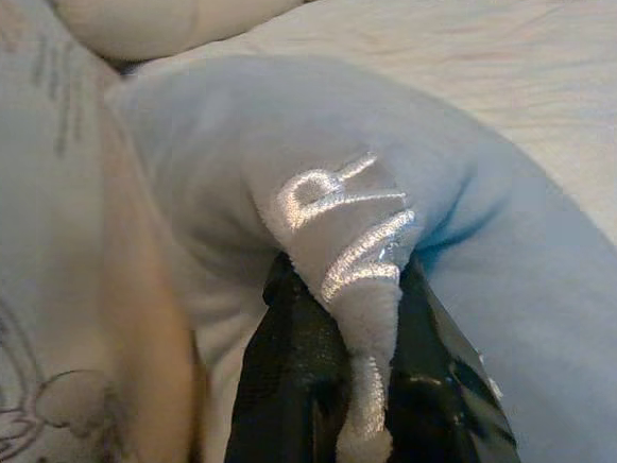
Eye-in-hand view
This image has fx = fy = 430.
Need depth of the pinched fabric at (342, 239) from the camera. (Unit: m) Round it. 0.07 meters
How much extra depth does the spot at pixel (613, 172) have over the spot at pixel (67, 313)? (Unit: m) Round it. 0.14 meters
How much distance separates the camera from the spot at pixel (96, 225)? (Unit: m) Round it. 0.34 meters
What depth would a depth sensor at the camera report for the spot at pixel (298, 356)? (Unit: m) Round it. 0.06 meters
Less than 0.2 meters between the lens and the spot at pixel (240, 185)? yes
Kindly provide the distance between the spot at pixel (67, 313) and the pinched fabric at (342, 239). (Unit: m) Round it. 0.22 meters
